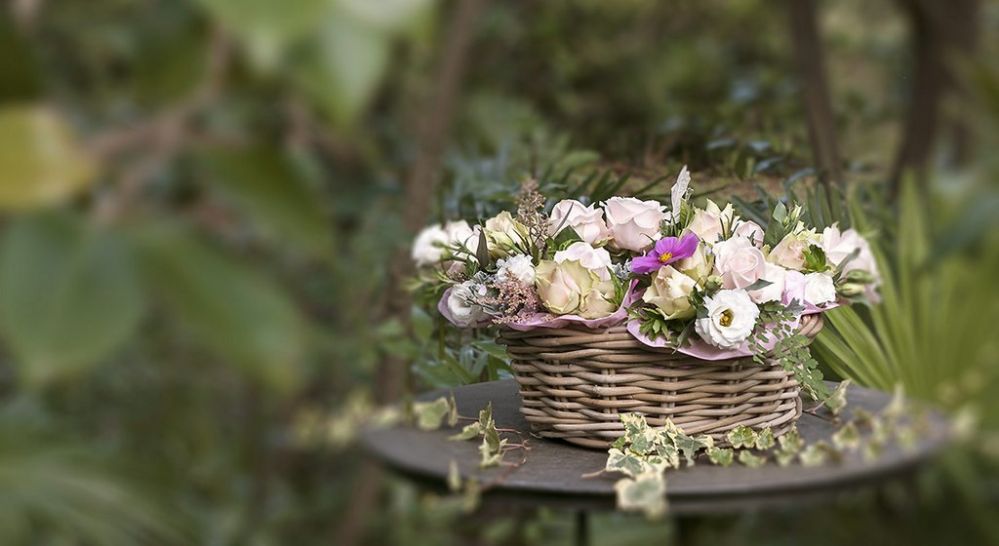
Would the white rose at (634, 222) go between two walls 0.1 meters apart? yes
Compute the real length of the flower arrangement at (652, 275). Roughly is fine. 0.4 meters
Length of the round table top at (682, 484) (longest side)? Roughly is fine. 0.5 meters
I'd like the distance from the camera to the white rose at (634, 222). Roughly is fine. 1.6 meters
What's the depth to the flower arrangement at (652, 275)? Roughly is fine. 1.5 meters
